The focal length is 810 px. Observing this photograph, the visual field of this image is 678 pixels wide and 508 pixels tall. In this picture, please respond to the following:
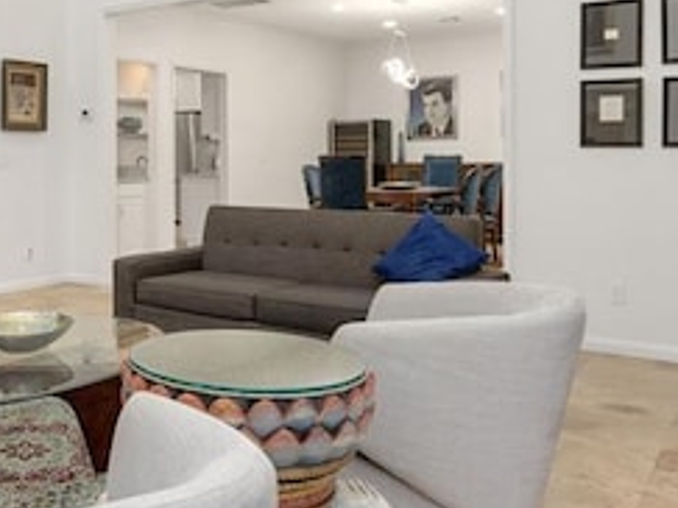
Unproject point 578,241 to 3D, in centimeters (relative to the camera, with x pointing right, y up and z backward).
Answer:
(128, 10, -515)

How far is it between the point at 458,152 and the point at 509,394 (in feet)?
31.4

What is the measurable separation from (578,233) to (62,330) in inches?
128

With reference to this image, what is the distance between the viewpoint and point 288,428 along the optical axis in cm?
167

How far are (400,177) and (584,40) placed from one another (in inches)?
248

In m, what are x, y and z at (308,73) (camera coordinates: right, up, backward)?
(-0.44, 2.41, -10.89)

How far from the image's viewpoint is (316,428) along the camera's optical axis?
170 centimetres

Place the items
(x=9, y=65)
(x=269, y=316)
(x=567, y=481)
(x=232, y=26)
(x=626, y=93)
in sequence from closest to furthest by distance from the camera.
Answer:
(x=567, y=481), (x=269, y=316), (x=626, y=93), (x=9, y=65), (x=232, y=26)

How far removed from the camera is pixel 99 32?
6.45m

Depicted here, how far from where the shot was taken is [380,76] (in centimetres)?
1169

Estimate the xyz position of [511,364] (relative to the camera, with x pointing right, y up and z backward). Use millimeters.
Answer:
(378, -250, -2136)

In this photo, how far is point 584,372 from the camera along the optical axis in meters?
4.58

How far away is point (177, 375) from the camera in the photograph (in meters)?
1.76

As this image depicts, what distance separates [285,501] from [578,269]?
3774mm

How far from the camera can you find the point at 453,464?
2154 mm

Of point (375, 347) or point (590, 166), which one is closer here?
point (375, 347)

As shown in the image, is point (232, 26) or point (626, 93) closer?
point (626, 93)

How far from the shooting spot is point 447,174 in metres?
9.66

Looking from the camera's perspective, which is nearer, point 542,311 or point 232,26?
point 542,311

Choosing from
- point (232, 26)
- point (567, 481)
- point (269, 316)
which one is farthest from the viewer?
point (232, 26)

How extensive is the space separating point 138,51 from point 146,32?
0.21 meters

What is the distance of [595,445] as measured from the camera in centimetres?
348

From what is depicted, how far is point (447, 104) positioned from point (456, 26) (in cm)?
116
